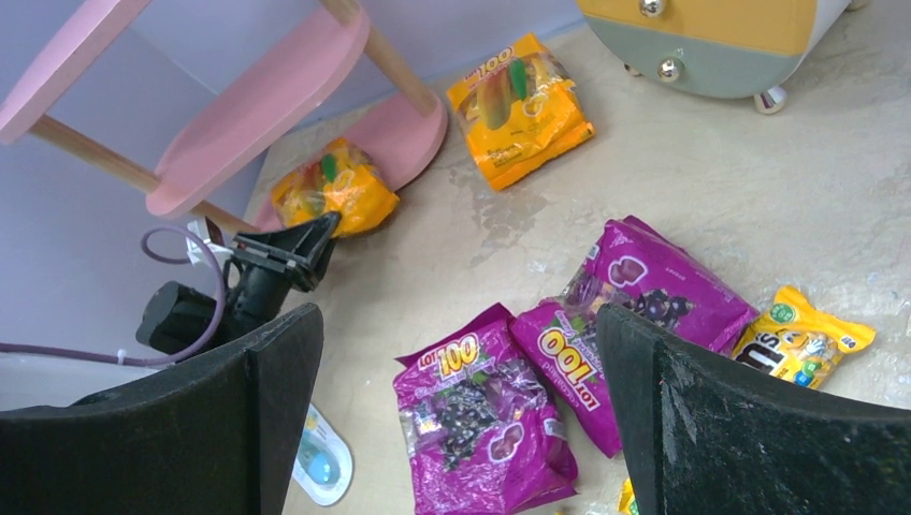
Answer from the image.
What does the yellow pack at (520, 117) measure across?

~13.3 cm

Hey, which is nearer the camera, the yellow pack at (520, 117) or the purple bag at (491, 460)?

the purple bag

